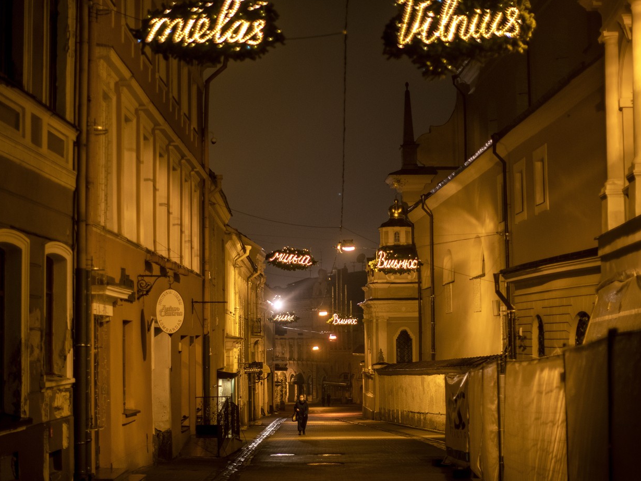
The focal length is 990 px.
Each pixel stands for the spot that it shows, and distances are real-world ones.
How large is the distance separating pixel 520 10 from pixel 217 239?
1042 inches

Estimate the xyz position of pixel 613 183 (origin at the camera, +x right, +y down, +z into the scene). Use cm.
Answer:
(532, -104, 1809)

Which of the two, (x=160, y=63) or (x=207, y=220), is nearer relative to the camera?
(x=160, y=63)

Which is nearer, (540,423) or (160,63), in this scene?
(540,423)

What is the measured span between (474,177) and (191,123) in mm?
12348

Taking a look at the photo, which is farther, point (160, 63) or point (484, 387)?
point (160, 63)

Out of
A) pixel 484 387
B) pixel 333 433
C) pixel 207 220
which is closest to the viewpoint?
pixel 484 387

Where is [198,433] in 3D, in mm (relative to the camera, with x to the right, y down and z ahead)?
(-2932, 4662, 23850)

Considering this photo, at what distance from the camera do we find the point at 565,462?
8.48 meters

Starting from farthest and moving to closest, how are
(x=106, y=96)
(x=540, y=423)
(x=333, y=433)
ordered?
(x=333, y=433)
(x=106, y=96)
(x=540, y=423)

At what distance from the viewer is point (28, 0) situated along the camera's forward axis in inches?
511

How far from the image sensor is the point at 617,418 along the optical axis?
6.81 meters

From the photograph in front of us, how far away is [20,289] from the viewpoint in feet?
41.0

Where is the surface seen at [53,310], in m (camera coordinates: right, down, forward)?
(-3.86, 1.01, 14.28)

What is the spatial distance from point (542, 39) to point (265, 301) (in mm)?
39012

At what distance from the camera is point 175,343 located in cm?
2330

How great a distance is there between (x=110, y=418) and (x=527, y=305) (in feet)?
43.4

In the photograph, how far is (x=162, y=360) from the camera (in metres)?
22.3

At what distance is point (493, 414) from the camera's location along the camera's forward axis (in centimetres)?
1239

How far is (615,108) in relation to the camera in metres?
18.2

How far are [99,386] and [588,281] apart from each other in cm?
1168

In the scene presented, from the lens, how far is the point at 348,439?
30.2 metres

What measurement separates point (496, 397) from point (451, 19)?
180 inches
